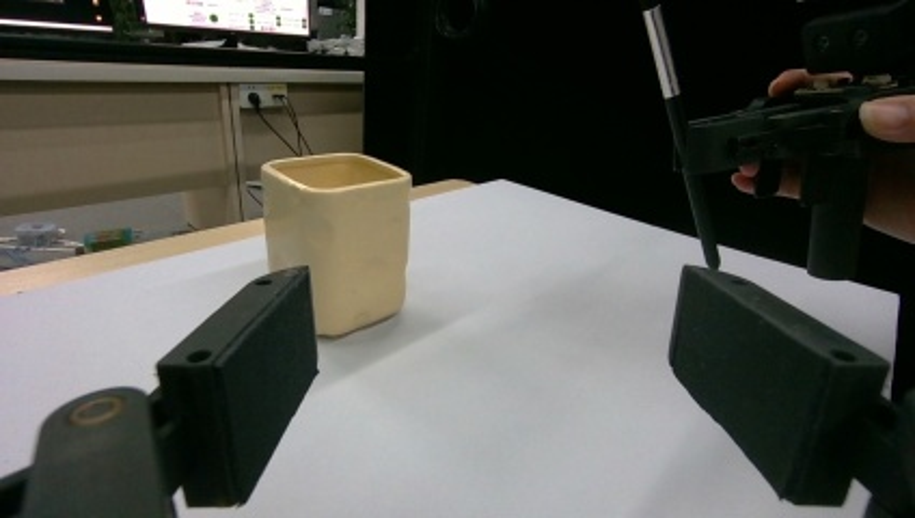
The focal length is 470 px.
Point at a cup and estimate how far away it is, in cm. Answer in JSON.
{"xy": [337, 193], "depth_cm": 27.9}
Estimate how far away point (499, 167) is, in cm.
148.2
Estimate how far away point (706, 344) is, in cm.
9.0
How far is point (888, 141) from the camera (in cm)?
21.4
